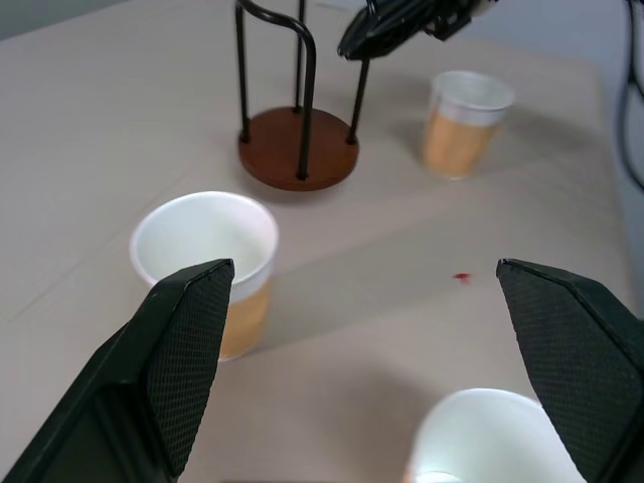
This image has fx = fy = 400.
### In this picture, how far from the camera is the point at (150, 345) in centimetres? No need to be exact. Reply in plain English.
About 6 cm.

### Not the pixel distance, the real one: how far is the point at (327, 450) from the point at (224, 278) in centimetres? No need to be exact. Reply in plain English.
~17 cm

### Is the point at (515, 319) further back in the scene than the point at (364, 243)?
No

